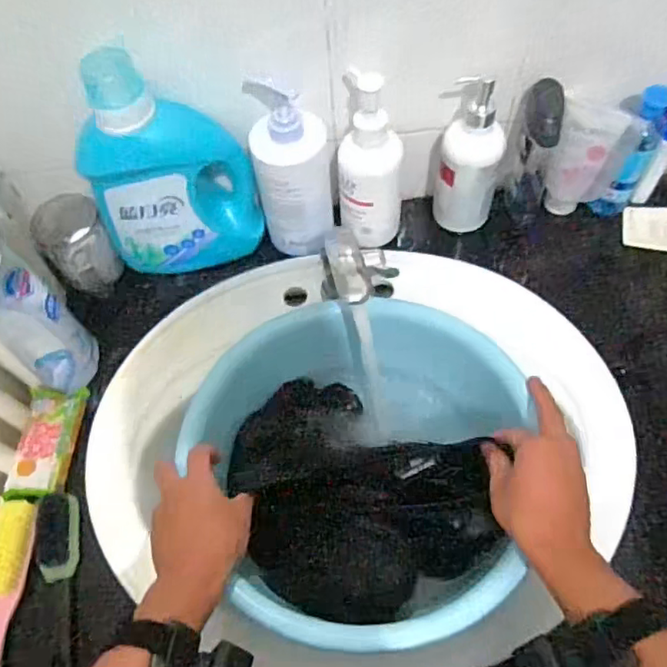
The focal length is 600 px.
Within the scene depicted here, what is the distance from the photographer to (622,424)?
61.5 cm

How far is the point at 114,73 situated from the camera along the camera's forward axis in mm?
540

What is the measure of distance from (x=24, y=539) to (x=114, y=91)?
44.2 centimetres

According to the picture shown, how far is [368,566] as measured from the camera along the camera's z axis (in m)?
0.562

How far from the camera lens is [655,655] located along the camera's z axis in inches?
14.43

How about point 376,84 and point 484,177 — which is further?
point 484,177

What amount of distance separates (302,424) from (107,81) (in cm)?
39.1

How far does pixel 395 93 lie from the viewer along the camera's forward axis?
2.116ft

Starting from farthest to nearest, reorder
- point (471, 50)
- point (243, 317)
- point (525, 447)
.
point (243, 317) > point (471, 50) > point (525, 447)

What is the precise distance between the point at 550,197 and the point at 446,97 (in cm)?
19.0

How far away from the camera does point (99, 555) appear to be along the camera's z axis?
0.584 meters

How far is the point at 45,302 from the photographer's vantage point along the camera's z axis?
1.939 feet

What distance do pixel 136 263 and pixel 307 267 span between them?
209mm

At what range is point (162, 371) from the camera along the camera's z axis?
661 millimetres

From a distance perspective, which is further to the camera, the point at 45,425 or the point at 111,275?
the point at 111,275

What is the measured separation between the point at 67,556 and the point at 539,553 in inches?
17.39

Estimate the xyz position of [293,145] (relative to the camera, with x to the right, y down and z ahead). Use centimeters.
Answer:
(-4.2, -19.6, 62.0)

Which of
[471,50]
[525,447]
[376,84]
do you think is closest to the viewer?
[525,447]

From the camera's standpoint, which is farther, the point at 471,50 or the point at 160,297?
the point at 160,297

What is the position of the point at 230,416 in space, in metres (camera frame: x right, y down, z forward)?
(-0.106, 0.084, 0.606)

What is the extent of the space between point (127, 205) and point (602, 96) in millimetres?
528

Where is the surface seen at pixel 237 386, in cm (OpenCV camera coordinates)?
(-9.9, 5.5, 61.1)

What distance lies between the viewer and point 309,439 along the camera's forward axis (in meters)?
0.648
